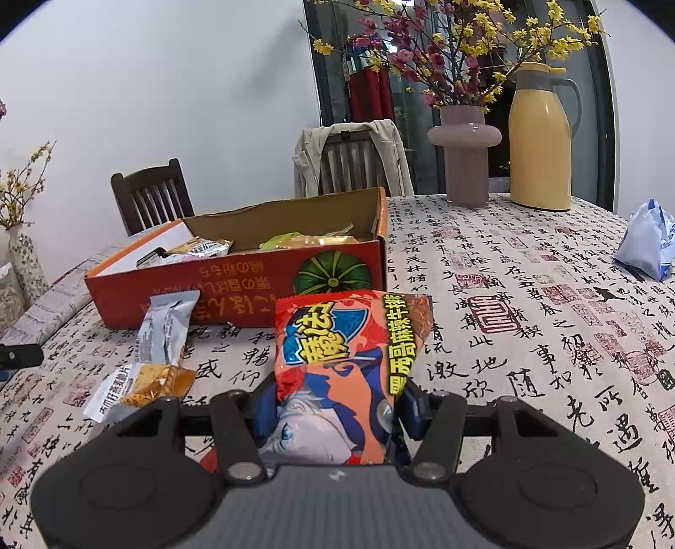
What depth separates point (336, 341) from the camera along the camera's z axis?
0.473 feet

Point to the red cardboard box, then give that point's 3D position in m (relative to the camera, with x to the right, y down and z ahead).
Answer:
(236, 278), at (-0.080, -0.020, 0.237)

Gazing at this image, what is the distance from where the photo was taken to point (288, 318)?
16.0 cm

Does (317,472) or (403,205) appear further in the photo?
(403,205)

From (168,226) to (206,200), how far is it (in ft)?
3.79

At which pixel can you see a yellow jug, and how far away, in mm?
[540,143], 452 mm

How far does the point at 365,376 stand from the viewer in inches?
4.66

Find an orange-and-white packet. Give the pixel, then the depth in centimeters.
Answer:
[143,390], 17.7 centimeters

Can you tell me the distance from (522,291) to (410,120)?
6.803 feet

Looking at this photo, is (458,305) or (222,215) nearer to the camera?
(458,305)

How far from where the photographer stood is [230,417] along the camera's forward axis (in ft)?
0.26

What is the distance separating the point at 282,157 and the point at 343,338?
1.91 m

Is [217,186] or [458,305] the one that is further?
[217,186]

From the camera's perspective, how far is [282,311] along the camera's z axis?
0.541ft

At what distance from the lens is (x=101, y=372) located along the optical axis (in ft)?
0.76

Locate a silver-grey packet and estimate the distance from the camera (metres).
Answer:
[166,327], 0.223 metres

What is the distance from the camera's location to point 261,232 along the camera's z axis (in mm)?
457

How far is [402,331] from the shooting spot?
143 mm

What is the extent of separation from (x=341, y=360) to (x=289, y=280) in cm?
11.6

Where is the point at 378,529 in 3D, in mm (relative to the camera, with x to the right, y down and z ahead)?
(6, 36, 41)

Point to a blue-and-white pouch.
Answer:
(647, 247)

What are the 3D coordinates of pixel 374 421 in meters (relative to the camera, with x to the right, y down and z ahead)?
(0.013, 0.041, 0.104)

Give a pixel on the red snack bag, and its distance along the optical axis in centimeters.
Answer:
(346, 371), 12.0 centimeters
